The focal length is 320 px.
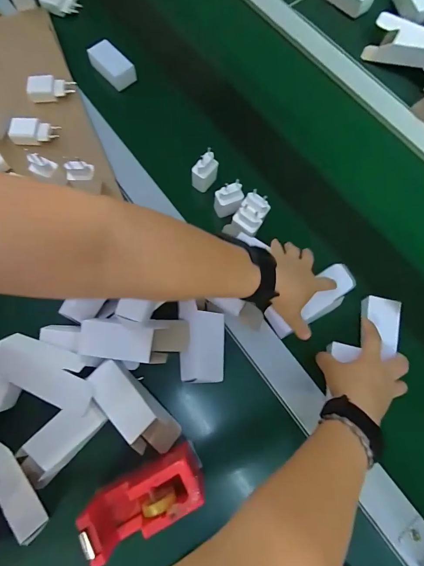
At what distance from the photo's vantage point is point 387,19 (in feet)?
1.889

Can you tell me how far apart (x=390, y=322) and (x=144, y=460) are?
37.6cm

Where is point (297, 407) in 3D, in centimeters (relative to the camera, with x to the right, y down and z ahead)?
(11.1, 16.4, 44.7)

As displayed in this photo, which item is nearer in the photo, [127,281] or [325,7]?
[127,281]

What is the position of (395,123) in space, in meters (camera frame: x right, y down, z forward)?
(0.335, -0.295, 0.594)

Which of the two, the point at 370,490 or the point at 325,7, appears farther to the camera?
the point at 325,7

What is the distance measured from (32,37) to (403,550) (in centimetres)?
99.0

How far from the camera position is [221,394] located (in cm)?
58.0

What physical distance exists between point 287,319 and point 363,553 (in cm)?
35.5

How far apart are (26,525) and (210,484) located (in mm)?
266

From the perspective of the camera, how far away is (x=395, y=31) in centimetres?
58.1

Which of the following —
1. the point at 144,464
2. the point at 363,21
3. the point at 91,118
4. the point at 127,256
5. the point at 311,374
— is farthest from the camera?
the point at 363,21

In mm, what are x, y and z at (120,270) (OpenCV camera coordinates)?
(-71, -10, 240)

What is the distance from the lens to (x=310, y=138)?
0.644m

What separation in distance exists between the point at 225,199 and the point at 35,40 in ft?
1.679

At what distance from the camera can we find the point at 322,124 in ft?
2.068

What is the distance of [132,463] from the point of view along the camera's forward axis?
1.372 feet

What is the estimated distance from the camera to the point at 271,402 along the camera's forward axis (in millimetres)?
557

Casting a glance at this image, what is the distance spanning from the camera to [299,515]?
10.78 inches

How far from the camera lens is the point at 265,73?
2.164ft

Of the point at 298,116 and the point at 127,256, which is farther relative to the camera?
the point at 298,116

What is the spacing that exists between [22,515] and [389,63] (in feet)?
2.931

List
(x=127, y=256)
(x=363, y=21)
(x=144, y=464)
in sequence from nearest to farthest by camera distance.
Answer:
(x=127, y=256)
(x=144, y=464)
(x=363, y=21)
